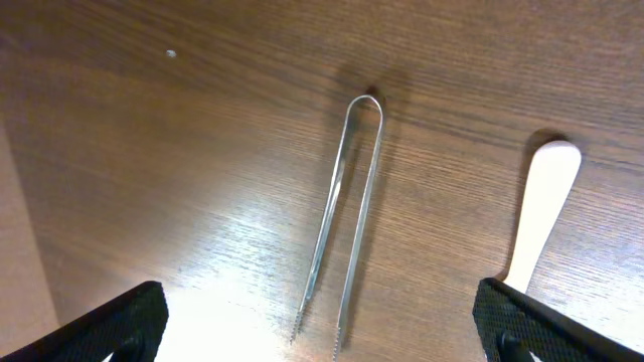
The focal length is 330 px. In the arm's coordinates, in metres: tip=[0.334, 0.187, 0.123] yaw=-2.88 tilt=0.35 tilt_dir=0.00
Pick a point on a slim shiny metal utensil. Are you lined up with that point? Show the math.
Slim shiny metal utensil: pixel (343, 150)
Going straight down, the gripper lands at: (389, 165)
Gap right in the picture ≈ -0.031 m
Gap up in the picture ≈ 0.007 m
Picture right, in the arm's axes = (cos(yaw), sin(yaw)) = (cos(-2.88), sin(-2.88)) = (-0.966, -0.259)
Picture up, in the arm's axes = (-sin(yaw), cos(yaw)) = (0.259, -0.966)
Move = gap right × picture right + gap up × picture up = -0.031 × (-0.966, -0.259) + 0.007 × (0.259, -0.966) = (0.032, 0.001) m
Target = tip + move = (0.334, 0.187) + (0.032, 0.001) = (0.366, 0.188) m
Distance to move = √(0.032² + 0.001²) = 0.032 m
Lined up (within 0.02 m)? 0.032 ≥ 0.02, so no
